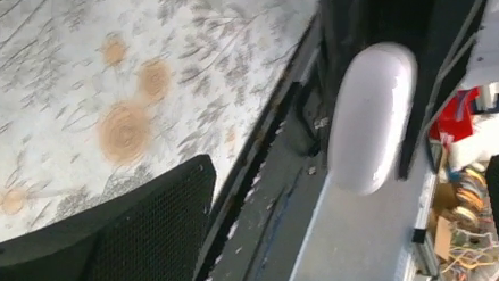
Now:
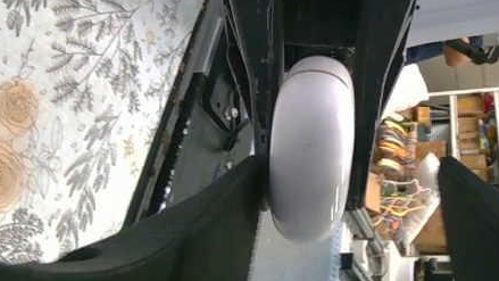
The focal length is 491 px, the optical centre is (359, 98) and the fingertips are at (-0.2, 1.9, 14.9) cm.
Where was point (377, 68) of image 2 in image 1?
[438, 58]
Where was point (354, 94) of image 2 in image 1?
[415, 75]
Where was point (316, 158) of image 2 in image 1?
[373, 111]
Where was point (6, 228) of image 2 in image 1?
[129, 179]
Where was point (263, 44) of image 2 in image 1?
[344, 29]
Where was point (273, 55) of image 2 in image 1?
[352, 40]
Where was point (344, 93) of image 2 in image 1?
[407, 71]
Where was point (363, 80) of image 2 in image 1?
[425, 67]
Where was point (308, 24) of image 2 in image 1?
[388, 29]
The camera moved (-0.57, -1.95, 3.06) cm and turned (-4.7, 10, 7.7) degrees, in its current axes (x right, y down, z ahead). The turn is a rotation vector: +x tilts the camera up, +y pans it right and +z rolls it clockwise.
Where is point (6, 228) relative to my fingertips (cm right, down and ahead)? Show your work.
Same point in image 1: (129, 179)
Lens distortion: small
Without the rotation = (129, 179) rotated by (4.7, -10, -7.7) degrees = (30, 183)
Parallax in y = 183 - 228 = -45 px
Pixels from centre = 183 - 98 = 85 px
Depth = (focal length · move down - pixels from centre · move ahead) / parallax = (491 · (-1.95) - 85 · 3.06) / (-45) = (-957.45 - 260.1) / (-45) = -1217.55 / (-45) = 27.1 cm
Right of the camera ≈ -19.8 cm
Down from the camera ≈ 7.3 cm
Offset = (right, down, depth) - fingertips = (-19.8, 7.3, 27.1) - (-0.2, 1.9, 14.9) = (-19.6, 5.4, 12.2) cm
Would closing now pinch that exact spot? no
